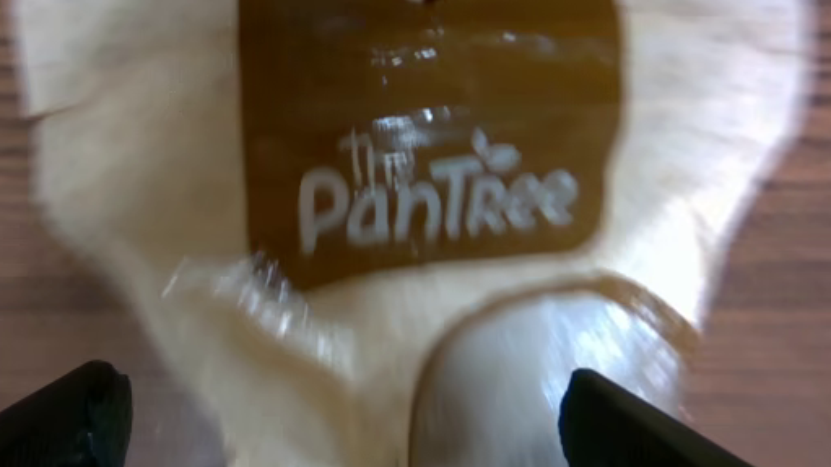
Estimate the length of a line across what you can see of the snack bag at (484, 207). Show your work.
Actual size ~ 16.4 cm
Edge pixels: (45, 217), (748, 201)
Size in the image = sqrt((748 - 45)**2 + (217 - 201)**2) = 703 px
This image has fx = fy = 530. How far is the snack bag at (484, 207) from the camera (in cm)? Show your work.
Depth = focal length * actual size / size in the image = 530 * 16.4 / 703 = 12.4 cm
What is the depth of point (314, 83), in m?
0.112
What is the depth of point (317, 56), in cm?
11.0
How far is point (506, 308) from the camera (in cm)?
12.4
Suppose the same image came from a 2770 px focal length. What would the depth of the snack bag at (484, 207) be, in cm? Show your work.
Depth = focal length * actual size / size in the image = 2770 * 16.4 / 703 = 64.6 cm
